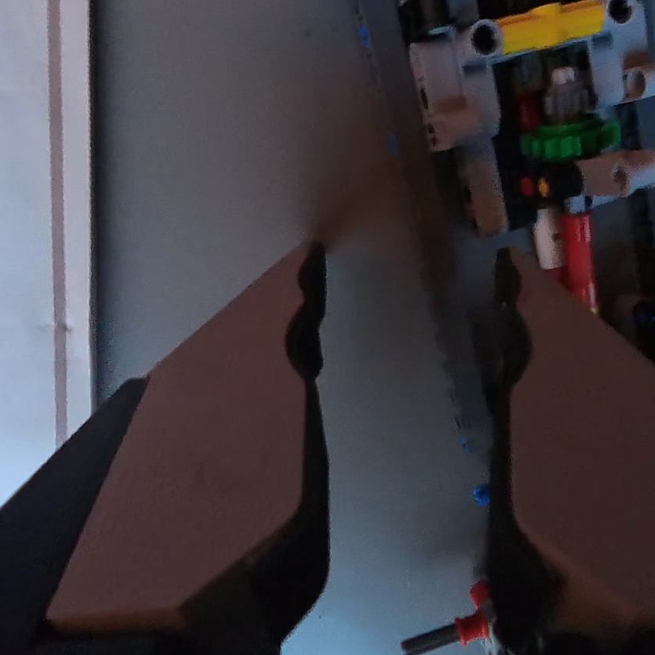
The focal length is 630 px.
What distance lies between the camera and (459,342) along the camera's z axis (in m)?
0.17

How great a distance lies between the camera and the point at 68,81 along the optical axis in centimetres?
13.8

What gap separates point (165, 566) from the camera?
0.233ft

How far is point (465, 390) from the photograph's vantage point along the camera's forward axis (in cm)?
16.8

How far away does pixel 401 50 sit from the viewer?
0.15 metres

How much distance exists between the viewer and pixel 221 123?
14.6 centimetres
